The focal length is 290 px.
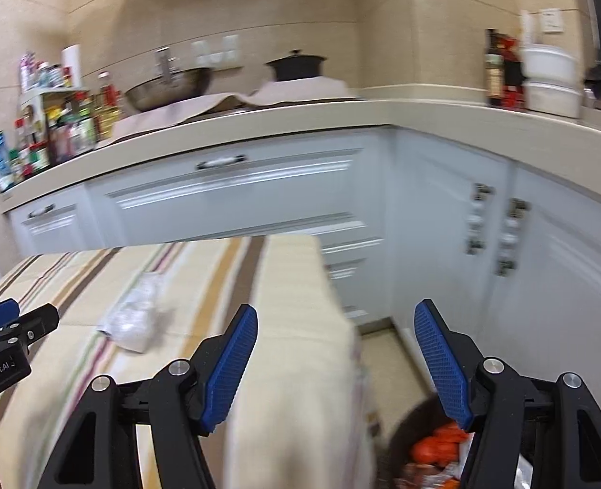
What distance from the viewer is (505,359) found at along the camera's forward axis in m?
0.36

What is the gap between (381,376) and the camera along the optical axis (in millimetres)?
830

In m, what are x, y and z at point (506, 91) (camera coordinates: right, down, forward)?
(0.569, -0.433, 0.588)

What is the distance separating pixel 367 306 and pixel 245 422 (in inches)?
31.03

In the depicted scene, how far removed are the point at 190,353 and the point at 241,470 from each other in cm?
12.4

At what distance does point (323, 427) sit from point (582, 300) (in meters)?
0.31

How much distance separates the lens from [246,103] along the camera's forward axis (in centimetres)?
62.9

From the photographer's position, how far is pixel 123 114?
88.0 centimetres

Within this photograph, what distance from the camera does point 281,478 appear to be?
5.40 inches

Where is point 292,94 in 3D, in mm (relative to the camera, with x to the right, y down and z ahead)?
(-30, -381, 682)

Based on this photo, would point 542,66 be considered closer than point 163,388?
No

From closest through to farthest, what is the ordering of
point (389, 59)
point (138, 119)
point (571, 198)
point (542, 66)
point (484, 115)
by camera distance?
point (571, 198) → point (484, 115) → point (542, 66) → point (138, 119) → point (389, 59)

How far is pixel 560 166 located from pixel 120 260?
623 millimetres

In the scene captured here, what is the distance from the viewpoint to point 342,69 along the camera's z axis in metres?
1.06

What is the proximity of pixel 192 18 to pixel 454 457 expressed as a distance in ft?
4.95

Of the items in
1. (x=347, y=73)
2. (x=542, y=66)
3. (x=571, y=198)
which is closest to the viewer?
(x=571, y=198)

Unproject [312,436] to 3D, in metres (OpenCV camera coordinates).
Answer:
(0.004, 0.127, 0.163)

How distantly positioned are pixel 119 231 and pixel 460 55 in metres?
1.08

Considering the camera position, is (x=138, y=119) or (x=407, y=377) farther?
(x=407, y=377)

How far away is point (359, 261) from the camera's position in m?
0.83

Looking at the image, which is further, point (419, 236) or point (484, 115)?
point (419, 236)

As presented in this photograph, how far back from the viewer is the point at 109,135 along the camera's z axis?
830 mm

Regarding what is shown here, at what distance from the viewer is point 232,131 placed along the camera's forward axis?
1.968 feet
